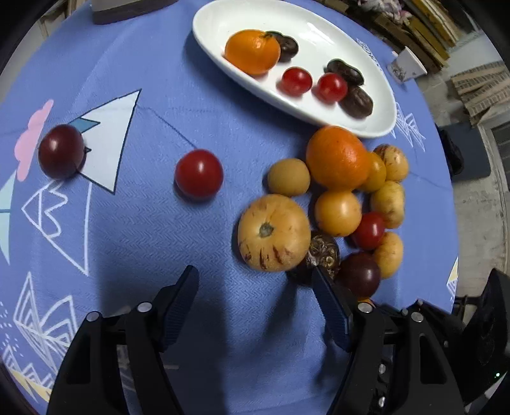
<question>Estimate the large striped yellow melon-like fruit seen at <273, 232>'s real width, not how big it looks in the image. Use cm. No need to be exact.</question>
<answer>approx. 4cm</answer>
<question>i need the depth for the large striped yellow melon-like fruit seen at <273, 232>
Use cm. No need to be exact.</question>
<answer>approx. 11cm</answer>
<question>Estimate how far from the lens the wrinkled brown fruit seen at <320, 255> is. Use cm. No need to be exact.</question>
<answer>approx. 13cm</answer>
